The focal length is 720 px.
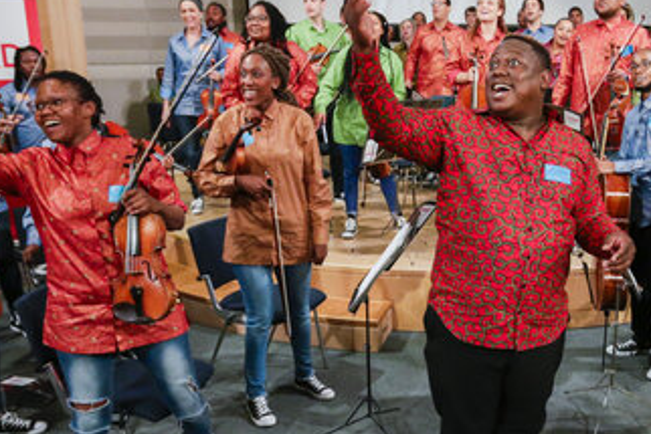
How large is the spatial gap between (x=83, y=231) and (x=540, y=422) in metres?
1.60

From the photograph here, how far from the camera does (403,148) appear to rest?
2.05 metres

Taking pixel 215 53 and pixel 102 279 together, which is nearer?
pixel 102 279

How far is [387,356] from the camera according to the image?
173 inches

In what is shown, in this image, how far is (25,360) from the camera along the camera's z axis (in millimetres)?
4705

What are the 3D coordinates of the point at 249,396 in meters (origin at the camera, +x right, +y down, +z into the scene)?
(-0.35, 0.90, 3.66)

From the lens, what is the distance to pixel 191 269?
558 cm

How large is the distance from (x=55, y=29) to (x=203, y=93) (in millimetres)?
1632

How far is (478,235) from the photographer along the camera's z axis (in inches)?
80.8

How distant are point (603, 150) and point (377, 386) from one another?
1932 millimetres

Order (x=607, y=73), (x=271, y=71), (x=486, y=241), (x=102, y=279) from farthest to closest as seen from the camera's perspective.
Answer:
(x=607, y=73), (x=271, y=71), (x=102, y=279), (x=486, y=241)

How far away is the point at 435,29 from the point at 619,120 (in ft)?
7.86

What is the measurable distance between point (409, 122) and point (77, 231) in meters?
1.13

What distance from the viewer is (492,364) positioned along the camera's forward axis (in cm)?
214

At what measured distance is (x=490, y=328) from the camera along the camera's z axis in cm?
208

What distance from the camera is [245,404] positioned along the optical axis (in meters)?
3.86

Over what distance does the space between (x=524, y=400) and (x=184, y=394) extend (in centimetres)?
125

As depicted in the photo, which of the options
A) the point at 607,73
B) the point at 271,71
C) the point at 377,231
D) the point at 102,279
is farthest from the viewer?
the point at 377,231

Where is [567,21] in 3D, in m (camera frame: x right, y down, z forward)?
(2.39, -1.92, 6.86)

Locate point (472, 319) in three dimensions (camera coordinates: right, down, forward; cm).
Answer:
(45, 31, 210)

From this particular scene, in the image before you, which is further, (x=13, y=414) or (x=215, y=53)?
(x=215, y=53)

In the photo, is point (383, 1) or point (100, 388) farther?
point (383, 1)

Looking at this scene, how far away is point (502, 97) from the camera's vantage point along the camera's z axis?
1.95 metres
